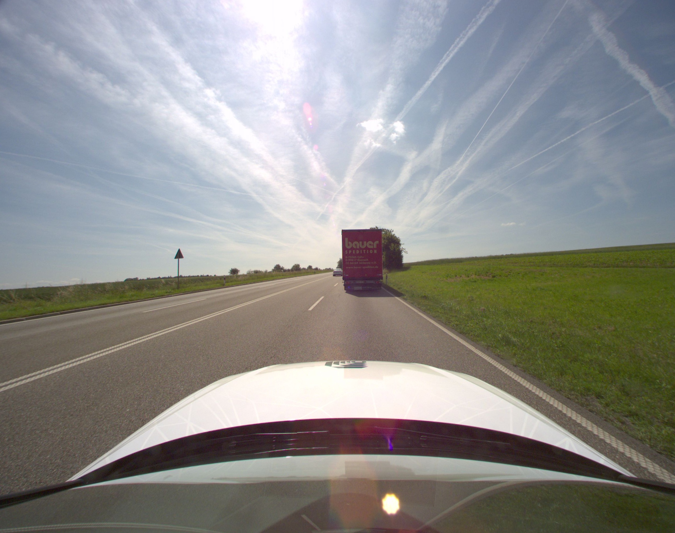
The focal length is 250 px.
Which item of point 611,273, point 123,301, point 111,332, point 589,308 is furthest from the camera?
point 611,273

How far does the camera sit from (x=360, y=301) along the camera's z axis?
11.3 metres

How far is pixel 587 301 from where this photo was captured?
9362 millimetres

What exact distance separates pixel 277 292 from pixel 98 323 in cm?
899

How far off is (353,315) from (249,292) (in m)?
11.2

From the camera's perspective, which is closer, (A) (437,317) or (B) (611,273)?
(A) (437,317)

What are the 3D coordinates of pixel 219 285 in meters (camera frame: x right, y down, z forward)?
(-10.86, 1.82, 22.44)

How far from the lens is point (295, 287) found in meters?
20.1

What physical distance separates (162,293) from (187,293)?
60.1 inches

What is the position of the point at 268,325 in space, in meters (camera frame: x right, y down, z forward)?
(-1.97, 1.60, 6.71)

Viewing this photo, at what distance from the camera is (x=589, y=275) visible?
62.1 feet

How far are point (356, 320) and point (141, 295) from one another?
14087 millimetres

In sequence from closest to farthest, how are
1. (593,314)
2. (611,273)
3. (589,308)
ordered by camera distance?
(593,314)
(589,308)
(611,273)

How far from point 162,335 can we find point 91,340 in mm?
1435

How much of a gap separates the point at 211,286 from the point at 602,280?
28952mm

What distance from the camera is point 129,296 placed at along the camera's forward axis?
558 inches

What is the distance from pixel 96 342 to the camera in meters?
5.58

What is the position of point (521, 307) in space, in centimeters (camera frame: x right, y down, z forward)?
(630, 148, 888)

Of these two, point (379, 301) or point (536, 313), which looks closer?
point (536, 313)

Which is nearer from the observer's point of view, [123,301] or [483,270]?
[123,301]

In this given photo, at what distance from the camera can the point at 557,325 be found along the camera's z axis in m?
6.43

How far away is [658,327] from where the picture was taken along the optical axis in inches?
221

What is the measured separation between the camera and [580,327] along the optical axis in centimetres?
606
